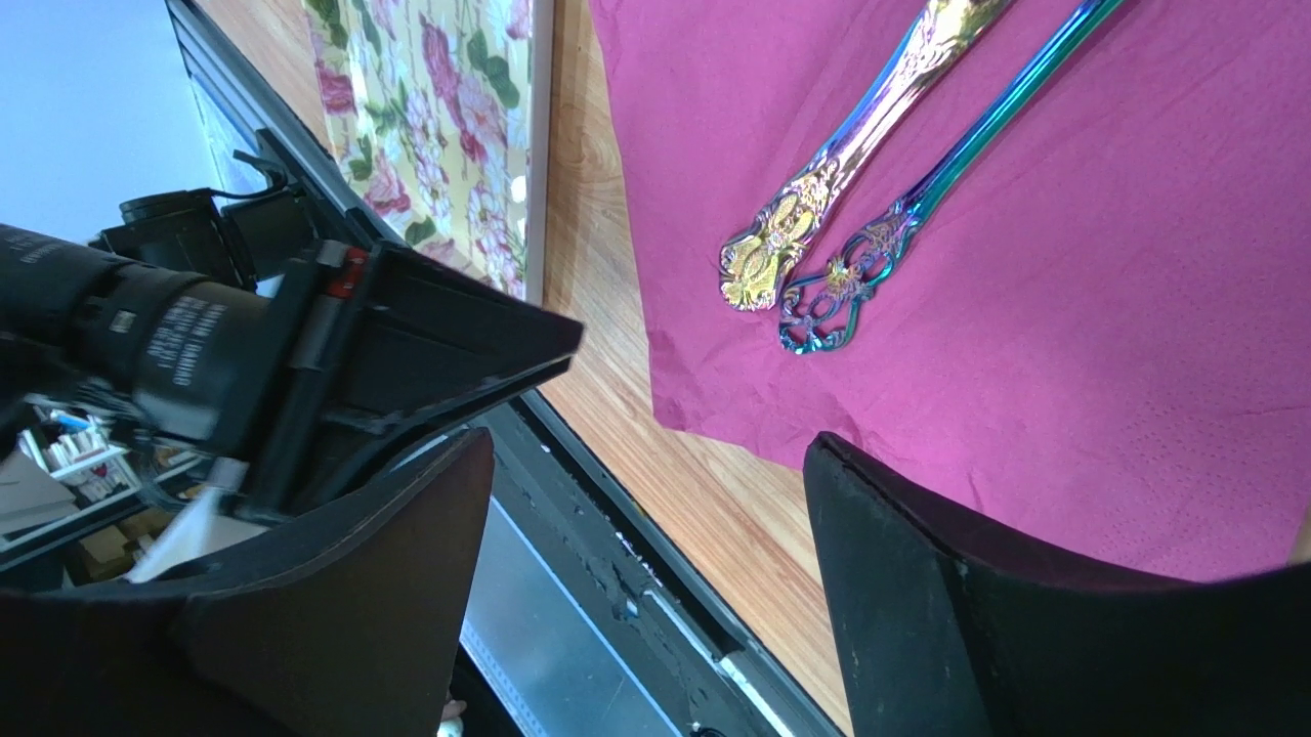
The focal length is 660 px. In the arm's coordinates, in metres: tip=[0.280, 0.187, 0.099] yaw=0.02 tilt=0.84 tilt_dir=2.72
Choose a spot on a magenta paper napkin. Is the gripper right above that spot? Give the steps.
Magenta paper napkin: pixel (1067, 375)
Where the gripper would land: (848, 315)
Error right in the image ≈ 0.060 m
Error up in the image ≈ 0.006 m (as if seen from straight overhead; perspective puts the point's pixel below the landing spot)
Image right, in the arm's axes = (cos(yaw), sin(yaw)) = (cos(0.02), sin(0.02)) = (1.000, 0.020)
Image up, in the arm's axes = (-sin(yaw), cos(yaw)) = (-0.020, 1.000)
Move = error right × image right + error up × image up = 0.060 × (1.000, 0.020) + 0.006 × (-0.020, 1.000) = (0.060, 0.007) m
New position = tip + move = (0.280, 0.187) + (0.060, 0.007) = (0.340, 0.194) m
Length of the move = √(0.060² + 0.007²) = 0.060 m
Lined up (within 0.02 m)? 0.060 ≥ 0.02, so no
